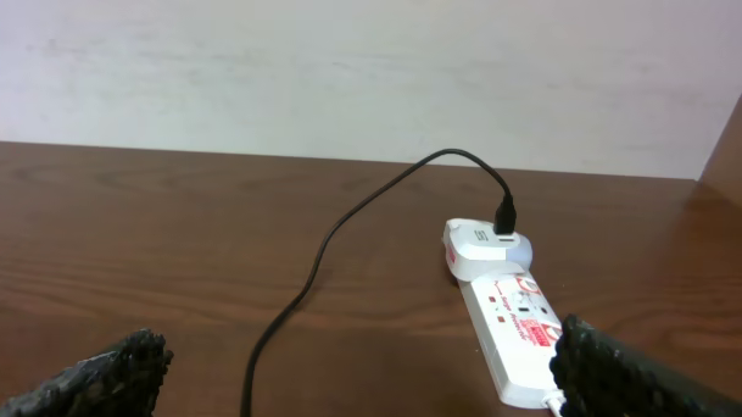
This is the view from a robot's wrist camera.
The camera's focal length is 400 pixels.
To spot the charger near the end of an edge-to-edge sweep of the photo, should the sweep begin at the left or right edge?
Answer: left
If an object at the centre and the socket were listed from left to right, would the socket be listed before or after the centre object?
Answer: after
